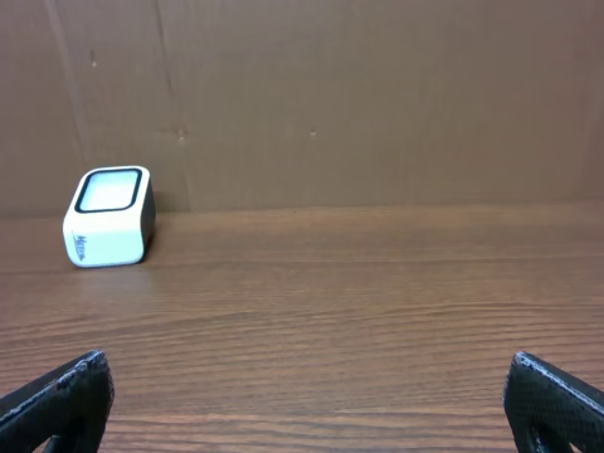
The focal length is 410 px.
**Depth check: which is nearer the camera, the plain brown board wall at pixel column 412, row 102 or the spot at pixel column 283, row 305?**
the spot at pixel column 283, row 305

**whether the spot at pixel column 195, row 194 is farther from the viewer than the spot at pixel column 403, row 381
True or false?**
true

**Compute the norm of the vector from the spot at pixel column 58, row 247 to the plain brown board wall at pixel column 412, row 102. Give it in cm. Round it.**
approx. 53 centimeters

